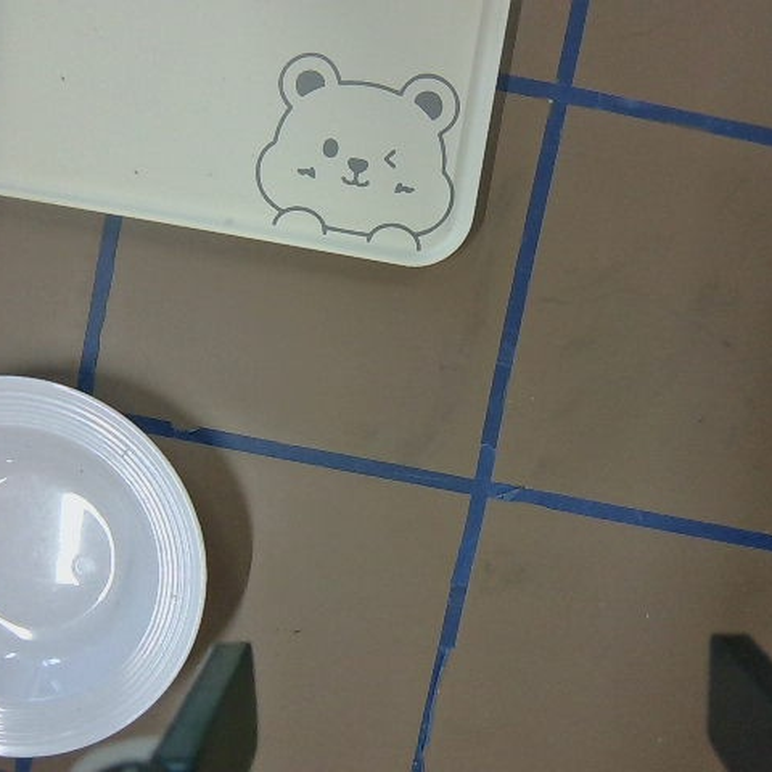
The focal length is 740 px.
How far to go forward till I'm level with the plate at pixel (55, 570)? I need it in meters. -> Ignoring sideways offset, the plate at pixel (55, 570) is ahead of the fingertips along the tool axis by 0.283 meters.
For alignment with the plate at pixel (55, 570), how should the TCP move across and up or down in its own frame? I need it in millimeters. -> In the tool frame, pointing the fingers straight at the plate at pixel (55, 570) calls for a shift of 234 millimeters to the left and 79 millimeters down.
